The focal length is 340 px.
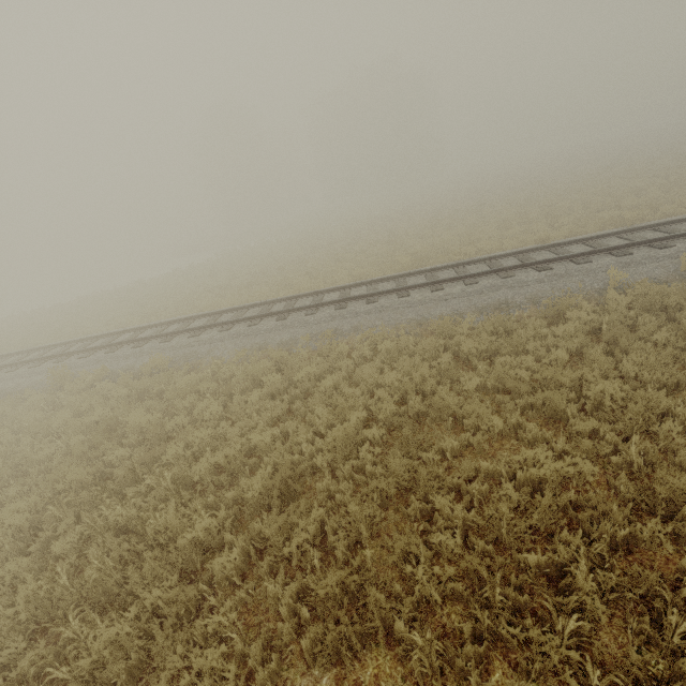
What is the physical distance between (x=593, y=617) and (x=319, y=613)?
2.86 meters

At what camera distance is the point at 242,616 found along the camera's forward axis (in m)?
4.07

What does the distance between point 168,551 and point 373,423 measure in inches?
157

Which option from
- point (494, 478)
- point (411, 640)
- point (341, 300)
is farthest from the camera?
point (341, 300)

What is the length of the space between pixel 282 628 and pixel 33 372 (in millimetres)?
15205

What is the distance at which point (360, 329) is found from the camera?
1038 cm

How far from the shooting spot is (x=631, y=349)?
687 centimetres

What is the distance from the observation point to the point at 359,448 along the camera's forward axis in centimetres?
597

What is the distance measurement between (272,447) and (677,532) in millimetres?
5934

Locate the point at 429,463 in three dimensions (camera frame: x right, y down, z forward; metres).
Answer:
(1.41, 1.98, 5.62)

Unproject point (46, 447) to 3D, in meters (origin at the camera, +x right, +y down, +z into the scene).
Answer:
(-7.28, 2.57, 8.42)

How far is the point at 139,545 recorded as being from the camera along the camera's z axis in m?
5.02

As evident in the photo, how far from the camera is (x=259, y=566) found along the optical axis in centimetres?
477

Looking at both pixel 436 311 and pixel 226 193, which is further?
pixel 226 193

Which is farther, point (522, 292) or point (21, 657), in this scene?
point (522, 292)

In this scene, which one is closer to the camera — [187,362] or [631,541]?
[631,541]

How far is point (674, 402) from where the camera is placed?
5367mm

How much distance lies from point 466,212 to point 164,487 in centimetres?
2575

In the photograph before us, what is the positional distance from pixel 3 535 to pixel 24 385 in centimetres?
909

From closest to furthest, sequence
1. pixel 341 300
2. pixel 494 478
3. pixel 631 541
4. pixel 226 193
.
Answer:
pixel 631 541 → pixel 494 478 → pixel 341 300 → pixel 226 193

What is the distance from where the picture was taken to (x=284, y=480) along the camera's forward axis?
5.61 meters

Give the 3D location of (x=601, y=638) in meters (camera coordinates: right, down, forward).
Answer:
(2.56, 2.93, 3.40)

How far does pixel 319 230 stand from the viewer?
34125 mm
